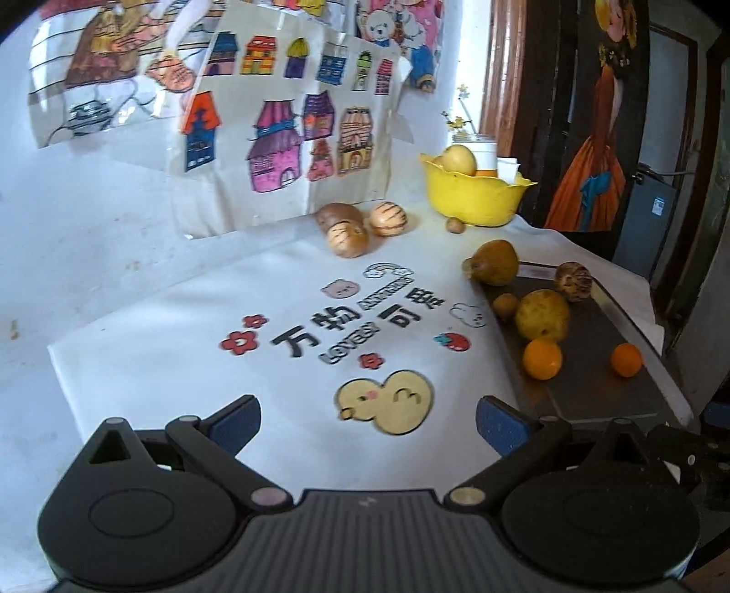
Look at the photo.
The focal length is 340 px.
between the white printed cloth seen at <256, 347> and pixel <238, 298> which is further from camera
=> pixel <238, 298>
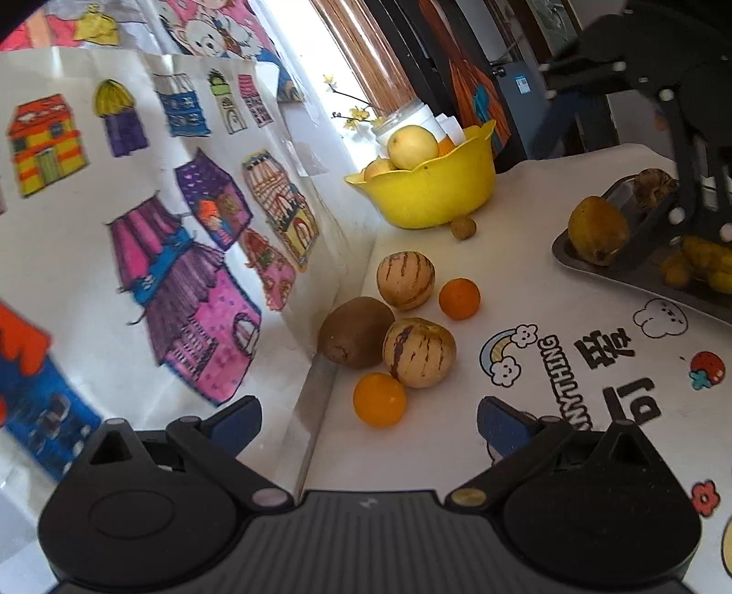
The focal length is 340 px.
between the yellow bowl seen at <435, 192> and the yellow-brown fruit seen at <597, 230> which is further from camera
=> the yellow bowl
